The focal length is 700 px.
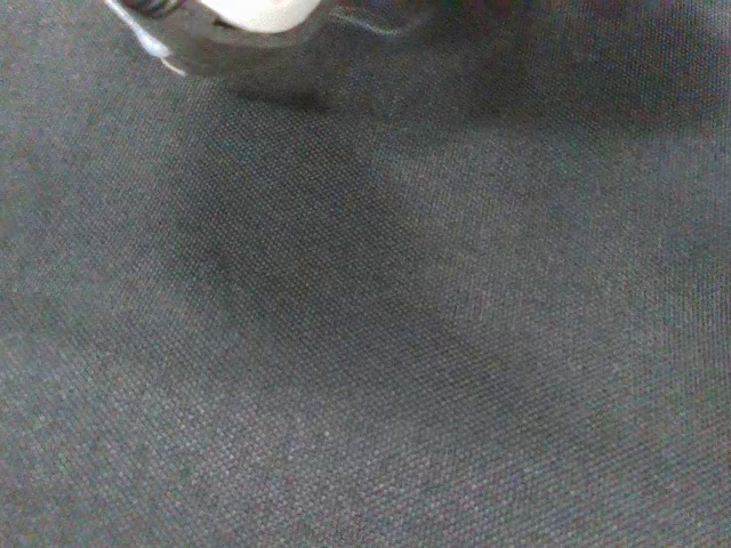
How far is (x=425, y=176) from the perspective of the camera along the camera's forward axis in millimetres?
122

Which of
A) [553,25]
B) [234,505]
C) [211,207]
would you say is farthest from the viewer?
[553,25]

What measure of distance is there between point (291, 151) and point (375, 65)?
2.5 cm

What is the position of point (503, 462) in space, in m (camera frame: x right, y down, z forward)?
(0.019, 0.026, 0.099)

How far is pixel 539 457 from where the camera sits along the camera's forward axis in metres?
0.10

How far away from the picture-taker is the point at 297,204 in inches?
4.67

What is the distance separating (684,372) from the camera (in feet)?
0.35

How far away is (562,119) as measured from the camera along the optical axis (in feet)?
0.42

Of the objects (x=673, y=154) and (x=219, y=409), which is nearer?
(x=219, y=409)

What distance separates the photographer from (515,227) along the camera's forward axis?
11.7cm

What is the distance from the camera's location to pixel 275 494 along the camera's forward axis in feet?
0.32

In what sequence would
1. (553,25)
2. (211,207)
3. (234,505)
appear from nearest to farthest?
(234,505)
(211,207)
(553,25)

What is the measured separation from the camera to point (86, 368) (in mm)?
104

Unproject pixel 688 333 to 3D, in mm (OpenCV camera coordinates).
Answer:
(49, 9, 109)

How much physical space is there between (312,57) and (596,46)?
5.5 centimetres

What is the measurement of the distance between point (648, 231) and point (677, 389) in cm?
2.8

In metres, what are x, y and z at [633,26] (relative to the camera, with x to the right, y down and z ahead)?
(0.052, -0.049, 0.139)

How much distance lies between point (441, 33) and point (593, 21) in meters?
0.03

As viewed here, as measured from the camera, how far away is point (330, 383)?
0.340ft

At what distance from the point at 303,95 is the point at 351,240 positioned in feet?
0.11

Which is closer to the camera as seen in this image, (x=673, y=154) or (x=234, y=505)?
(x=234, y=505)

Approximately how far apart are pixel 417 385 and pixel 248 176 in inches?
1.86
